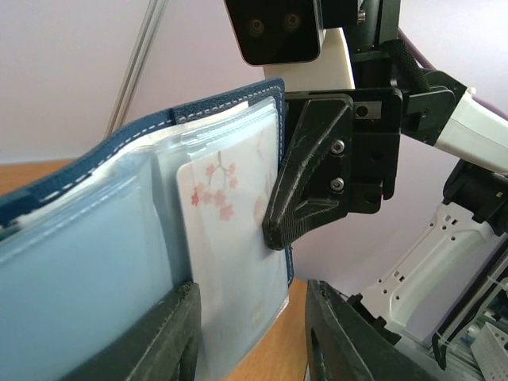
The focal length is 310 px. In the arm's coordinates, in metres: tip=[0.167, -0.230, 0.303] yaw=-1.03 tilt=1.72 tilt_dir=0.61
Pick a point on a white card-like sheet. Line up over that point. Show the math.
White card-like sheet: pixel (225, 186)
Going straight down, the gripper lands at: (230, 341)
Error right in the image ≈ -0.022 m
Error up in the image ≈ 0.006 m
Image right, in the arm's axes = (cos(yaw), sin(yaw)) = (cos(-1.03), sin(-1.03)) = (0.515, -0.857)
Image up, in the arm's axes = (-sin(yaw), cos(yaw)) = (0.857, 0.515)
Move = error right · image right + error up · image up = -0.022 · (0.515, -0.857) + 0.006 · (0.857, 0.515) = (-0.006, 0.022) m
Target = tip + move = (0.167, -0.230) + (-0.006, 0.022) = (0.161, -0.208) m
Distance to move = √((-0.006)² + 0.022²) = 0.023 m
Lined up already (within 0.02 m)? 0.023 ≥ 0.02, so no
